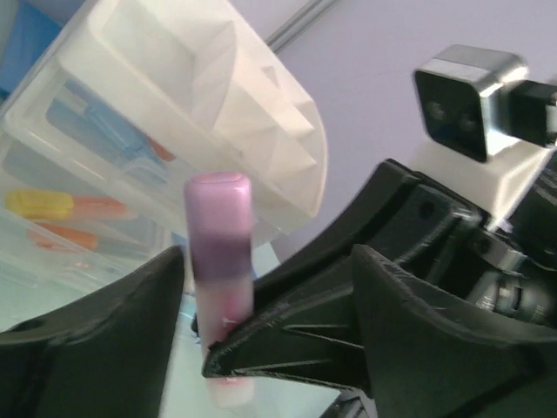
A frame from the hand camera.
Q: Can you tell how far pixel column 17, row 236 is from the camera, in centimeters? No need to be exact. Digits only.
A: 26
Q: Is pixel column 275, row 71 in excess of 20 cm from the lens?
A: Yep.
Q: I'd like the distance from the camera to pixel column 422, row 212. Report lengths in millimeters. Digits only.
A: 160
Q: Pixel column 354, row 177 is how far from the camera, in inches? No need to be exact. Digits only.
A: 29
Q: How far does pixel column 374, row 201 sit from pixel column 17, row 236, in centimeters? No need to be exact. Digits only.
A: 25
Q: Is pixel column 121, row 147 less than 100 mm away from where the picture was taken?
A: Nope.
